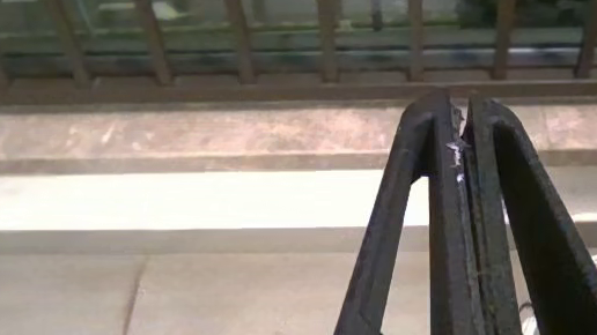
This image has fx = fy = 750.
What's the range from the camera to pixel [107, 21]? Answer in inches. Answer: 45.0 in
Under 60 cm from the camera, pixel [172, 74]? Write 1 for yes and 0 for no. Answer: 0
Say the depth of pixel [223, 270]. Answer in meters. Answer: 1.341 m
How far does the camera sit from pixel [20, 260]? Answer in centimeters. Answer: 140.5 cm
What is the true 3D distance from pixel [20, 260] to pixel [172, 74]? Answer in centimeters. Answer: 48.1 cm
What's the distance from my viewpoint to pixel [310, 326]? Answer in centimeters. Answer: 125.1 cm
